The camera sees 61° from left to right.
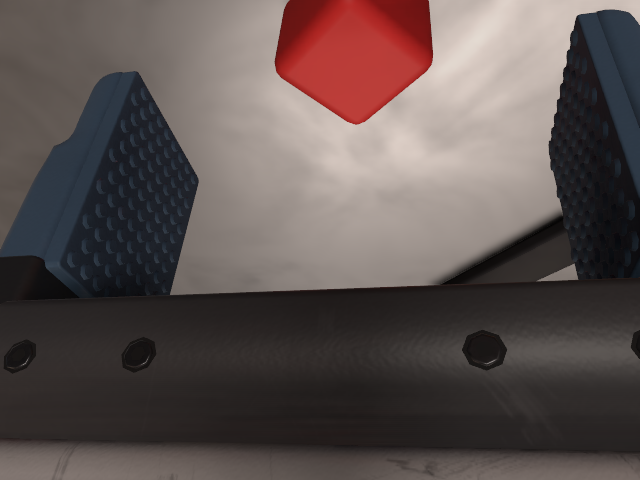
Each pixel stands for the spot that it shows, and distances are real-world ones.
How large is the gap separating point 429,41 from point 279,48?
0.037 meters

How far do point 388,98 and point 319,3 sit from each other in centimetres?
2.9

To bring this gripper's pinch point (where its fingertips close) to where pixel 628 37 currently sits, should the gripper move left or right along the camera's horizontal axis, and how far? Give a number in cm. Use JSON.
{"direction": "right", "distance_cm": 4.7}

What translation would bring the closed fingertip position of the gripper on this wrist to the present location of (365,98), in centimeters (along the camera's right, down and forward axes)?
(0.4, -0.6, 1.0)

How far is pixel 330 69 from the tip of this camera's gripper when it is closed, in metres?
0.013

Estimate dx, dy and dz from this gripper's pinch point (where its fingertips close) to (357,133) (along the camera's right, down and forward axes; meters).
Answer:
(0.005, -0.007, 0.061)

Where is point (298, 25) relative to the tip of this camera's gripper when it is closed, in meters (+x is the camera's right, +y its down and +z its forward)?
(-0.013, -0.021, 0.002)

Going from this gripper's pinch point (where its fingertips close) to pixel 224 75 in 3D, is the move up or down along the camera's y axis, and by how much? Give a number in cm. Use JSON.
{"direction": "up", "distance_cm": 2.2}

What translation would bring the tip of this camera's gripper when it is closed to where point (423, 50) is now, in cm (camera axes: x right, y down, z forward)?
(1.7, -1.4, 0.0)

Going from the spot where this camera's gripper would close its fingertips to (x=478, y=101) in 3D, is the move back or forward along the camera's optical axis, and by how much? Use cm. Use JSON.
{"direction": "forward", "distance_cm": 4.6}

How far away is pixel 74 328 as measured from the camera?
0.246 feet

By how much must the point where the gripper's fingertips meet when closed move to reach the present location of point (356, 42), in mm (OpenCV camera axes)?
(1, -15, -3)

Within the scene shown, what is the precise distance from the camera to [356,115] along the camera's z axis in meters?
0.143

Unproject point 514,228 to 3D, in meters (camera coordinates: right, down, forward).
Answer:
(0.082, -0.005, 0.228)

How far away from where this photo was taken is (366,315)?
0.067 meters

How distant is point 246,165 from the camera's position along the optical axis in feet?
0.678

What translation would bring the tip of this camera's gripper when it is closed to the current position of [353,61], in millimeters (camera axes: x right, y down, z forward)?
(0, -12, 1)

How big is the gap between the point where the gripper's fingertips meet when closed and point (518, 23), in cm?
6.1

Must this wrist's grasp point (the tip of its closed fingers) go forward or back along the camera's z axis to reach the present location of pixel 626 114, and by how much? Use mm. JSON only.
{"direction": "back", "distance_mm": 41}

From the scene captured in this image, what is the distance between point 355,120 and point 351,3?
0.033m
